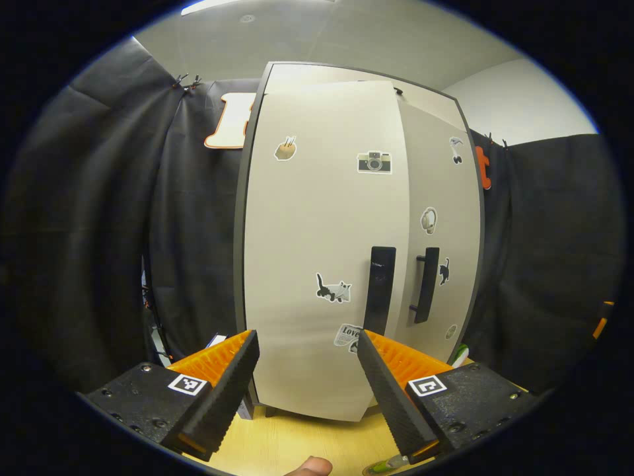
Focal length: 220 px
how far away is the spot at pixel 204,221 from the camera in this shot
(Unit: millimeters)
Approximately 639 mm.
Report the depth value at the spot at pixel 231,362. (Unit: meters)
Roughly 0.091 m.
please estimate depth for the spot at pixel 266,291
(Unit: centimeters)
Roughly 30.8 cm.
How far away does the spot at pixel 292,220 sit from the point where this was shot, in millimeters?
Close to 303 mm.
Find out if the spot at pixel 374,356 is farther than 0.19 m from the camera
No.
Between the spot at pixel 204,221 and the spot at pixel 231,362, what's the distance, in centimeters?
Looks like 65.6 cm.
